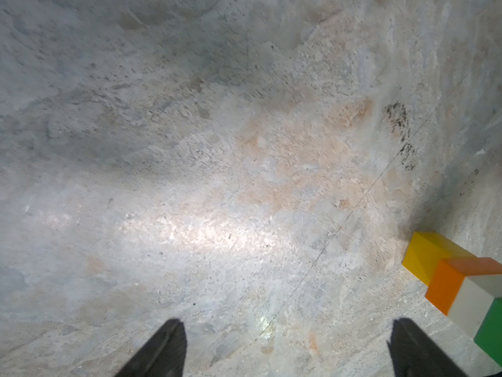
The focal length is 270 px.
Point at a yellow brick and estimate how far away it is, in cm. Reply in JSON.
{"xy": [429, 248], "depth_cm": 22.0}
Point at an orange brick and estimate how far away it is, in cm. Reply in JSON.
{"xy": [453, 268], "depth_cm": 18.8}
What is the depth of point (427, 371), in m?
0.072
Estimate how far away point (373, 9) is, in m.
0.155
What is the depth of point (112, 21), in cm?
11.2
